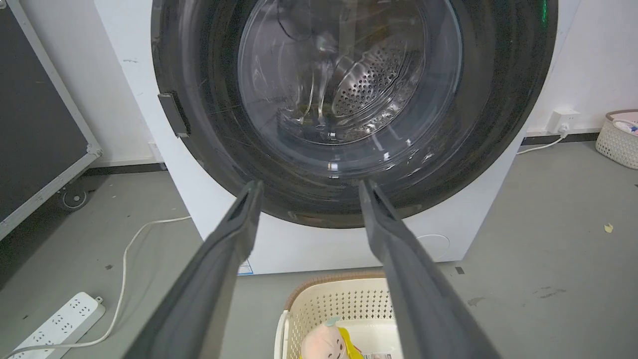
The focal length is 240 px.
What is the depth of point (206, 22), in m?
0.278
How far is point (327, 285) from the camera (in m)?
0.464
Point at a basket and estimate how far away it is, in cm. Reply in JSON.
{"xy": [349, 295], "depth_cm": 48.5}
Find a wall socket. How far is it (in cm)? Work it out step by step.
Location: (565, 116)
Endpoints: (557, 133), (569, 108)
Size in pixels = √((569 - 557)² + (133 - 108)²) = 28 px
Actual size ≈ 10.8 cm
Depth = focal length × actual size / size in pixels = 240 × 10.8 / 28 = 92.6 cm
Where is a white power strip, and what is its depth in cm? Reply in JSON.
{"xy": [70, 323], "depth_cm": 52.8}
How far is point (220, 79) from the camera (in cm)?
32.5
